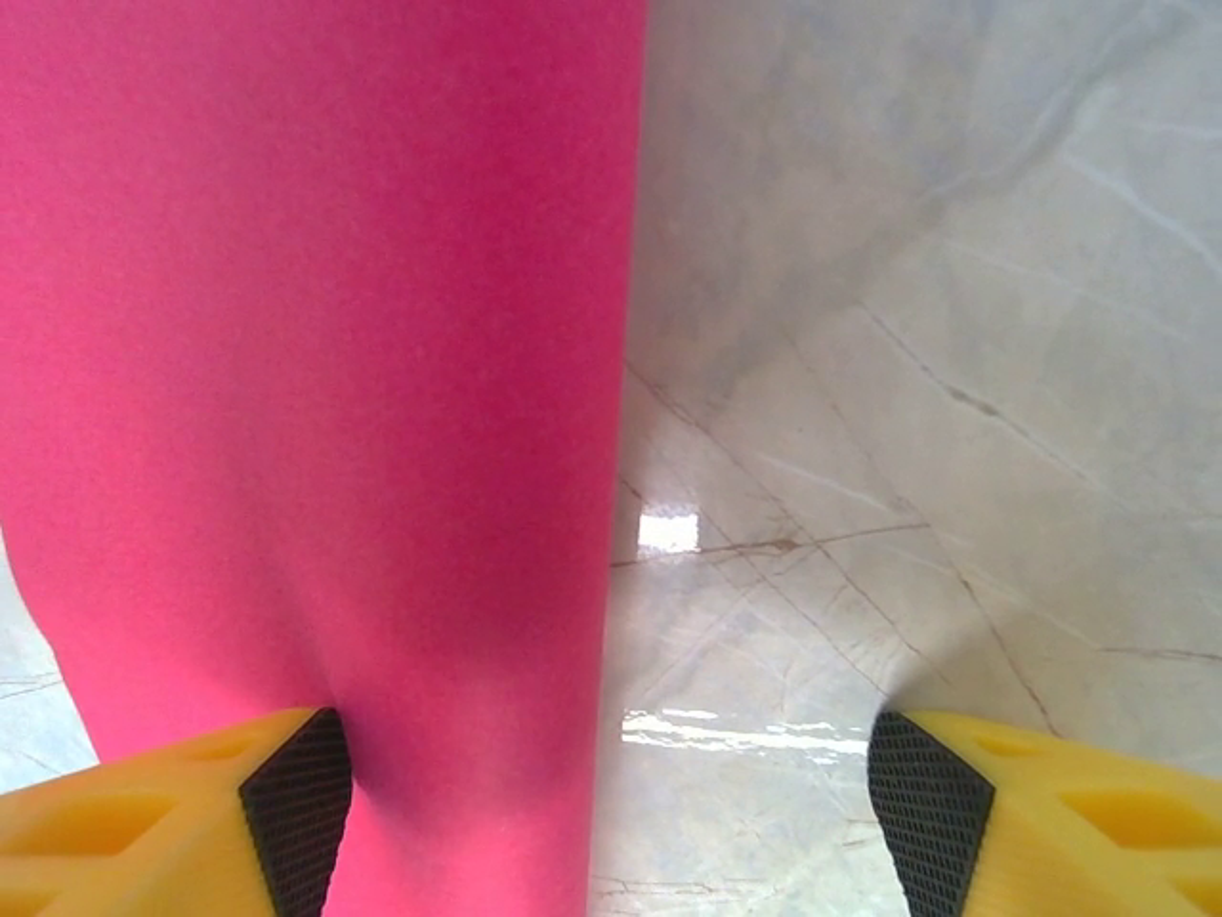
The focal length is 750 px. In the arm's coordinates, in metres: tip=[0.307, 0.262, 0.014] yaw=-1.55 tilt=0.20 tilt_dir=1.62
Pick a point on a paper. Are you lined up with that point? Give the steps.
Paper: at (325, 383)
Where the gripper would land: (621, 713)
Error right in the image ≈ -0.029 m
Error up in the image ≈ 0.047 m
Image right, in the arm's axes = (cos(yaw), sin(yaw)) = (cos(-1.55), sin(-1.55)) = (0.021, -1.000)
Image up, in the arm's axes = (-sin(yaw), cos(yaw)) = (1.000, 0.021)
Move = error right × image right + error up × image up = -0.029 × (0.021, -1.000) + 0.047 × (1.000, 0.021) = (0.046, 0.030) m
New position = tip + move = (0.307, 0.262) + (0.046, 0.030) = (0.353, 0.292) m
Length of the move = √(0.046² + 0.030²) = 0.055 m
Lined up (within 0.02 m)? 0.055 ≥ 0.02, so no
